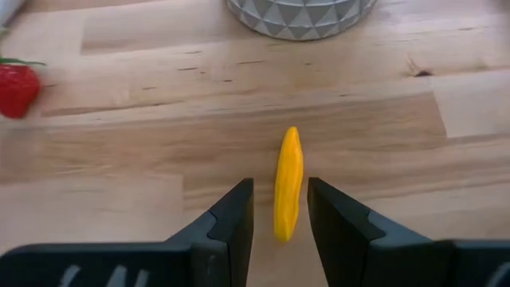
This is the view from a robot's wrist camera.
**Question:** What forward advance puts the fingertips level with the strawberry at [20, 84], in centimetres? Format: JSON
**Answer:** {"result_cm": 7.0}

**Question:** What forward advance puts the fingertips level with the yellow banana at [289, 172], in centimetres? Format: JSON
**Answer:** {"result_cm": 3.8}

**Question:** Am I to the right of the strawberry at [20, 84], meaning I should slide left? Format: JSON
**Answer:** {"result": true}

